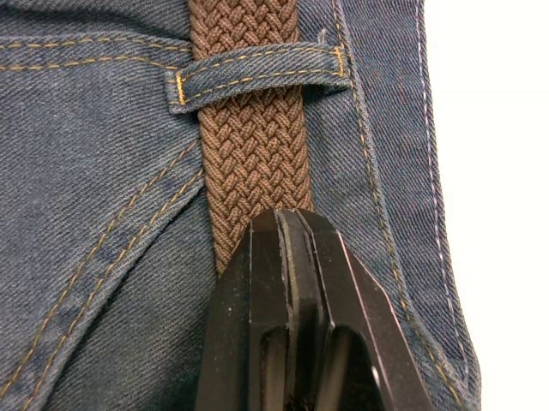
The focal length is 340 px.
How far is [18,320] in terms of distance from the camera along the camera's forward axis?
0.077 metres

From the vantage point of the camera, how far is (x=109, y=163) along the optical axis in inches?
3.41

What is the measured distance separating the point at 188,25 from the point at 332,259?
75 millimetres

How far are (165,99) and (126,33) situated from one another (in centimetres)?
1.9

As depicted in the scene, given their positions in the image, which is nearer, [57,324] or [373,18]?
[57,324]

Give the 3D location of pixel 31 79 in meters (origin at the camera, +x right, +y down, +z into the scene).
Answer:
(-0.062, -0.032, 0.085)

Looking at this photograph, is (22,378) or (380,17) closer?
(22,378)

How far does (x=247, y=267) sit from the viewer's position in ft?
0.222

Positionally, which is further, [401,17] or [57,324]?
[401,17]

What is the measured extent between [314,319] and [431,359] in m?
0.047

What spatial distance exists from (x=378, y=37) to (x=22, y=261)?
11.7cm

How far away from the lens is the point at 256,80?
0.088m

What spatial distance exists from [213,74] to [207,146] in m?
0.019

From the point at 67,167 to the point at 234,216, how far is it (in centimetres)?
4.4

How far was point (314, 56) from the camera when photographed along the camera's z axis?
9.1cm

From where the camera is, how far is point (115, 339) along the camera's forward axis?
8.4 centimetres

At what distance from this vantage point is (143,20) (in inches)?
3.53

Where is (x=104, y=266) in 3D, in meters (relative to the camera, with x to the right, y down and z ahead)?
(-0.041, 0.015, 0.081)

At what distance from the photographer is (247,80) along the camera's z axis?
0.088 meters

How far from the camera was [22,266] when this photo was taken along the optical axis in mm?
80

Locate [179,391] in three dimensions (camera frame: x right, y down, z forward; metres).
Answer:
(-0.025, 0.050, 0.089)
